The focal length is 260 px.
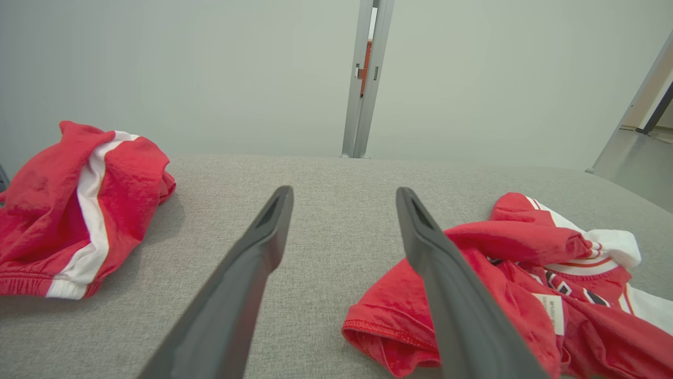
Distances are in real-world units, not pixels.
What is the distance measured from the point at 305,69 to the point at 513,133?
27.63 inches

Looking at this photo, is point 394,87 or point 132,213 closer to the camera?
point 132,213

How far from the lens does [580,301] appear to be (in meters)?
0.188

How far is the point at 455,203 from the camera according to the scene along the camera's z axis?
361 millimetres

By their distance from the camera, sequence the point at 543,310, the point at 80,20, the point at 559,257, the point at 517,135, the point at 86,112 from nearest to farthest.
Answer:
the point at 543,310 → the point at 559,257 → the point at 80,20 → the point at 86,112 → the point at 517,135

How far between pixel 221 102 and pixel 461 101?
677mm

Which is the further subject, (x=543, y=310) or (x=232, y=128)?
(x=232, y=128)

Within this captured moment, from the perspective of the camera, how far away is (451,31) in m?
0.657

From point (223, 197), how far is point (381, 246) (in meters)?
0.201

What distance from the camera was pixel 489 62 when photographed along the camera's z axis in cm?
70.8

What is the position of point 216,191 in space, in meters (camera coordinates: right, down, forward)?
(-0.153, 0.013, 0.329)

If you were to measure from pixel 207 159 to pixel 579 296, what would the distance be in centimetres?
47.9

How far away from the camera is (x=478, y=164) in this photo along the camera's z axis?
1.718 ft

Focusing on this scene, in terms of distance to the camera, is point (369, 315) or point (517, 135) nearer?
point (369, 315)

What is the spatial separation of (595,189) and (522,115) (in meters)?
0.397

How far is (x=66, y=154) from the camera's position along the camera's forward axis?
0.650 feet

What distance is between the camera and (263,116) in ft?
2.289

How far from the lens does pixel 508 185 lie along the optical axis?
442 mm

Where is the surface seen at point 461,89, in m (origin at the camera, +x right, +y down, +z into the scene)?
(0.364, -0.267, 0.739)

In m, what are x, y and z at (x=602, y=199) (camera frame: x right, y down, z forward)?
(0.493, 0.032, 0.455)

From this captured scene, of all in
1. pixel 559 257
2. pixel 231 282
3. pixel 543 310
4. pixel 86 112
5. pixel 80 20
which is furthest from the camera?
pixel 86 112

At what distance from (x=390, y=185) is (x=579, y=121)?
35.53 inches

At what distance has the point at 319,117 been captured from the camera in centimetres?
72.2
